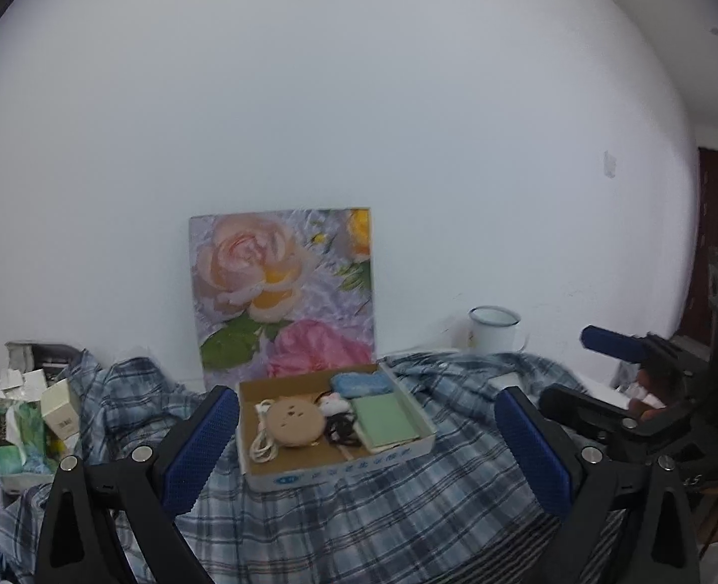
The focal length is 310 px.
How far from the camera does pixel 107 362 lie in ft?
1.403

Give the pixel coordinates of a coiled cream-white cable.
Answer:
(262,442)

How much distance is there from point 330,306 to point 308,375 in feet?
0.372

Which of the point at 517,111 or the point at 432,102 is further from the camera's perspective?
the point at 517,111

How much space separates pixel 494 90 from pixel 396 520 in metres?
0.808

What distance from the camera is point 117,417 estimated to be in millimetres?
295

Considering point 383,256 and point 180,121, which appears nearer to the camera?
point 180,121

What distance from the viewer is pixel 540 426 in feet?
0.245

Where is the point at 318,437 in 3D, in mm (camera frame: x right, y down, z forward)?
(-51, 180, 352)

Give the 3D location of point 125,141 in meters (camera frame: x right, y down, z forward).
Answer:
(-0.391, -0.252, 0.360)

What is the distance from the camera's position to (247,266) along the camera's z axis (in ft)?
1.491

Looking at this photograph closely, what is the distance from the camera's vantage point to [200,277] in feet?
1.429

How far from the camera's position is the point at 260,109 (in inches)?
16.76

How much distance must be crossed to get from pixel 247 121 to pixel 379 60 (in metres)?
0.270

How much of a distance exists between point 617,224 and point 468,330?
79.1cm

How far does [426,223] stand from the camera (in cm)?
57.6

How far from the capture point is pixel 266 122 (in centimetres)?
43.5

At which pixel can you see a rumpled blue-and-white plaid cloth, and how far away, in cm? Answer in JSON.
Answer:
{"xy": [417, 527], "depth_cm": 24.2}

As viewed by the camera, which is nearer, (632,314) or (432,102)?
(432,102)
